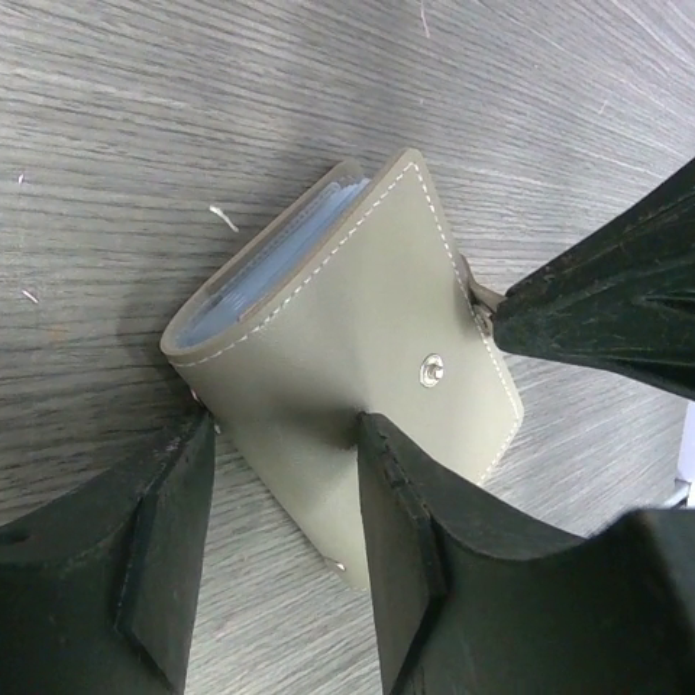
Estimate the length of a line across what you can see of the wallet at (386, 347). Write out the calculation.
Actual size ≈ 7.6 cm
Opposite edges: (247, 459), (471, 281)
Apparent size = √((471 - 247)² + (459 - 281)²) = 286 px
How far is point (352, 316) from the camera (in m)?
0.14
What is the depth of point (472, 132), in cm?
21.2
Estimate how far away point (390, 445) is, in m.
0.12
